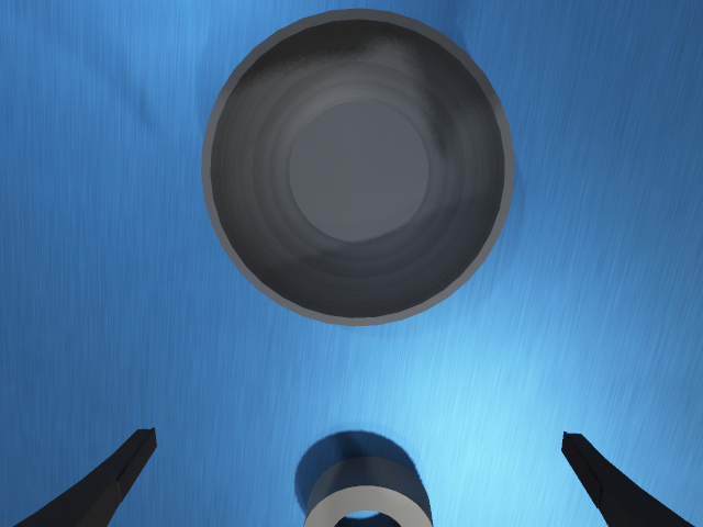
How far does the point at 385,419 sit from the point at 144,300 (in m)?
0.112

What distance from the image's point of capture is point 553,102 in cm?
18.0

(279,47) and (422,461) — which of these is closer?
(279,47)

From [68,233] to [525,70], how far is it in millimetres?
185

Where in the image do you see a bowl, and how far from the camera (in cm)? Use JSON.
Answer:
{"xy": [357, 167], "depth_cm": 18.4}

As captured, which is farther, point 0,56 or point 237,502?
point 237,502

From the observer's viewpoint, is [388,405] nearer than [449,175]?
No

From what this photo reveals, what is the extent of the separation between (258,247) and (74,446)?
134 mm

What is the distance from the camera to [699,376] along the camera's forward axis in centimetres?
20.1

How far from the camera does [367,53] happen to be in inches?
6.42

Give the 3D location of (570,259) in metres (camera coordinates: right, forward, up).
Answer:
(0.084, 0.193, 0.001)

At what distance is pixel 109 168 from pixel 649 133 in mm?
202

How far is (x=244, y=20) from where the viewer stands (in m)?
0.178

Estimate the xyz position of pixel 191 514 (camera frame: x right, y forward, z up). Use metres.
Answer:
(-0.073, 0.228, -0.115)

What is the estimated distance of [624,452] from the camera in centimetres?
21.0

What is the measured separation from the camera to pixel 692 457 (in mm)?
209

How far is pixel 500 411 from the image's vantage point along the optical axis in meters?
0.209

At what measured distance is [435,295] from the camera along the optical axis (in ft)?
0.545
